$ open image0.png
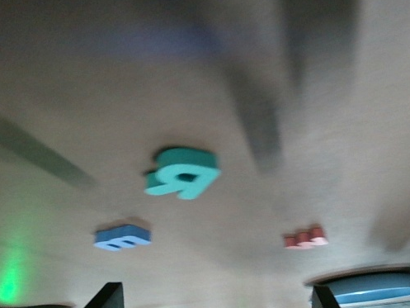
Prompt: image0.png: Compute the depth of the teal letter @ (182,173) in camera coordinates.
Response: 5.4 in

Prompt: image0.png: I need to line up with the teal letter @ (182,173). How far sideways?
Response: 0.5 in left

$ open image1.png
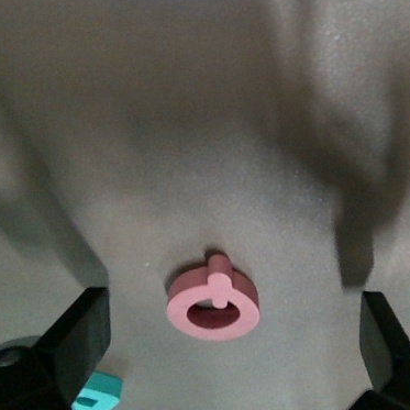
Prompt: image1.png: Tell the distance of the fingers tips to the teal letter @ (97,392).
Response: 3.0 in

